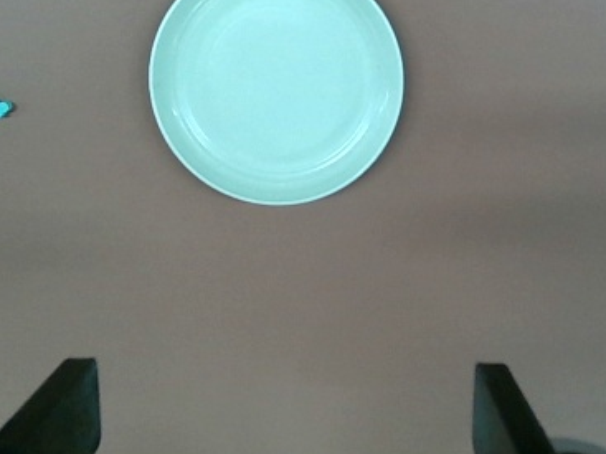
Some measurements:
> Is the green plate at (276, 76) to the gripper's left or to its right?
The green plate at (276, 76)? left.
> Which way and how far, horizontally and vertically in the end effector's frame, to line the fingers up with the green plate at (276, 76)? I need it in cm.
It's 3.3 centimetres to the left and 7.3 centimetres up.
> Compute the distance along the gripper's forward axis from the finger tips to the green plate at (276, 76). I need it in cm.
The green plate at (276, 76): 36.5 centimetres.
